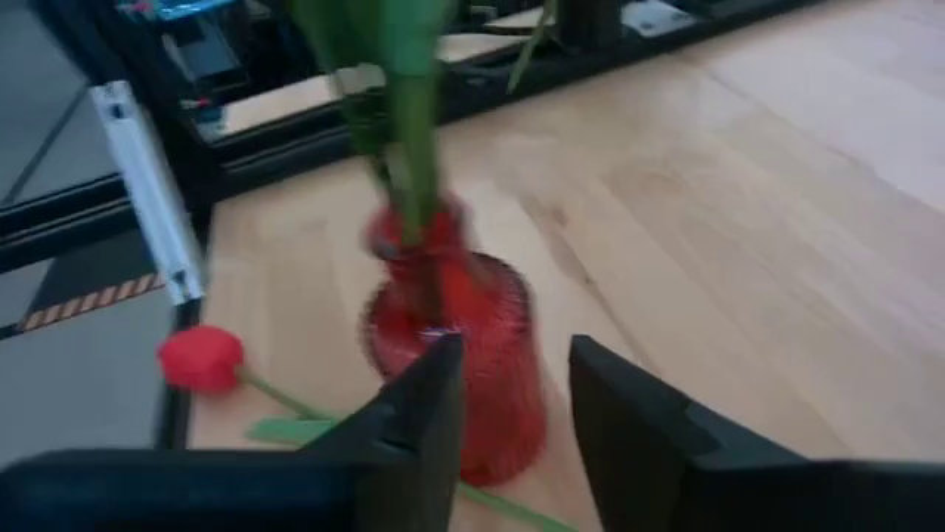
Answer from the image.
gripper line-up move for the stem at [244, 374]:
left by 13 cm / down by 9 cm
delta to the red vase at [454, 290] (gripper frame):
left by 2 cm / up by 0 cm / forward by 3 cm
fingertip plane to the stem at [244, 374]:
12 cm
